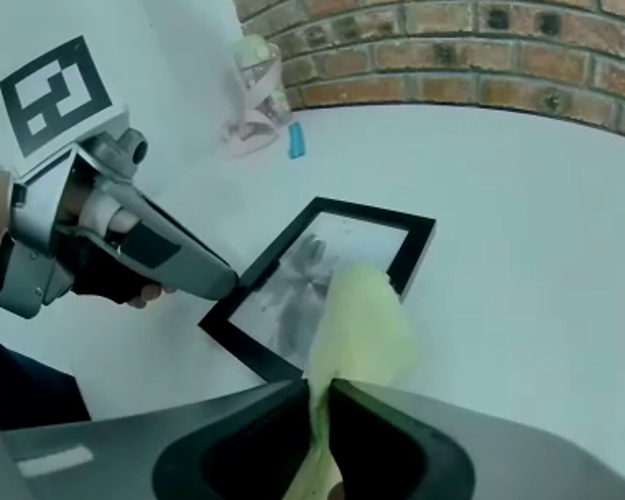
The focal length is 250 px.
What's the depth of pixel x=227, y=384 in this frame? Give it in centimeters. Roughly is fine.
14cm.
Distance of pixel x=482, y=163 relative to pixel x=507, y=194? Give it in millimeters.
60mm.
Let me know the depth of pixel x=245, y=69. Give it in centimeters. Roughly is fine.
40cm.
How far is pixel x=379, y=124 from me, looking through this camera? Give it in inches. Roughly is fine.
14in.
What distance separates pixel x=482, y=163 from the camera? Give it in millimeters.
226mm.
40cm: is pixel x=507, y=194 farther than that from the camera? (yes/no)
No.
